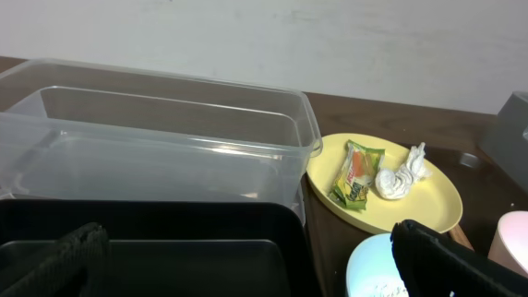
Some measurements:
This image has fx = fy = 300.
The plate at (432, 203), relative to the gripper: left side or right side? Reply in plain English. The lateral correction needed for the plate at (432, 203) is to the right.
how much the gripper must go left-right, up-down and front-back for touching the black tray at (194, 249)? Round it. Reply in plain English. The TCP reaches the black tray at (194, 249) after a tool-frame translation of 5 cm to the left, 14 cm down and 13 cm forward.
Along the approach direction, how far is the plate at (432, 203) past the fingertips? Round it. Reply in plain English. Ignoring sideways offset, the plate at (432, 203) is ahead of the fingertips along the gripper's pointing direction by 21 cm.
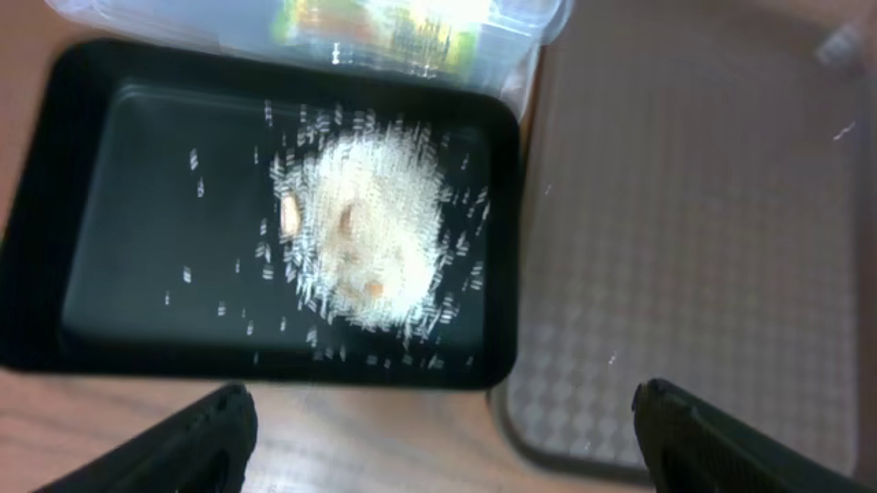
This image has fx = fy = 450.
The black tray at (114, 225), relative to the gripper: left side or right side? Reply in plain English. The lateral correction needed for the black tray at (114, 225) is to the left.
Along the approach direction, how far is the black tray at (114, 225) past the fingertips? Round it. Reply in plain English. Ignoring sideways offset, the black tray at (114, 225) is ahead of the fingertips along the gripper's pointing direction by 17 cm.
